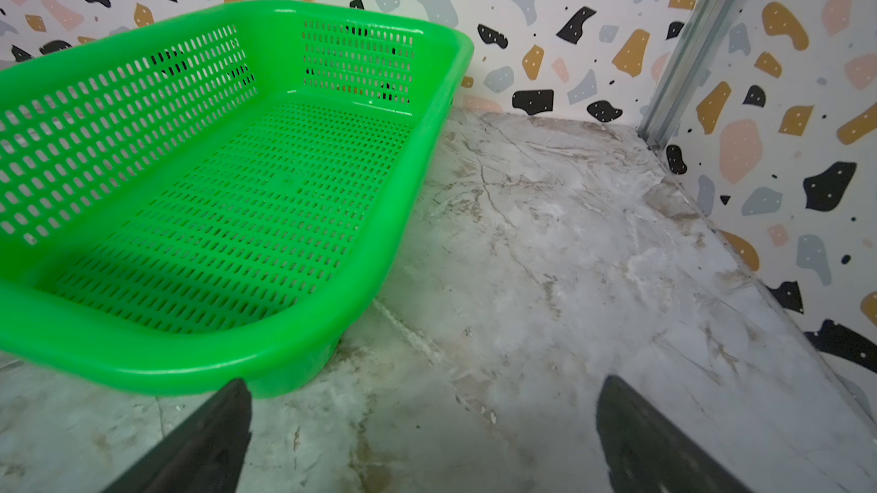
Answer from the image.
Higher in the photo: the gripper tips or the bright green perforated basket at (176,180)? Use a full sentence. In the photo, the bright green perforated basket at (176,180) appears higher than the gripper tips.
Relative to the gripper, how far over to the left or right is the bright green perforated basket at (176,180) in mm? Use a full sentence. Measured sideways from the fingers, the position of the bright green perforated basket at (176,180) is 218 mm to the left.
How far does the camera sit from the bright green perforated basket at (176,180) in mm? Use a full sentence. The estimated depth of the bright green perforated basket at (176,180) from the camera is 304 mm.
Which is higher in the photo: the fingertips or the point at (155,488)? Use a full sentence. The fingertips are higher in the photo.
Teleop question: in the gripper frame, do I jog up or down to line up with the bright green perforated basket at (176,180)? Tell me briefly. The gripper should go down.
